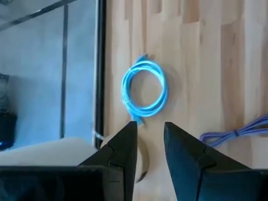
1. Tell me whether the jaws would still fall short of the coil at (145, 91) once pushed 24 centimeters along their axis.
yes
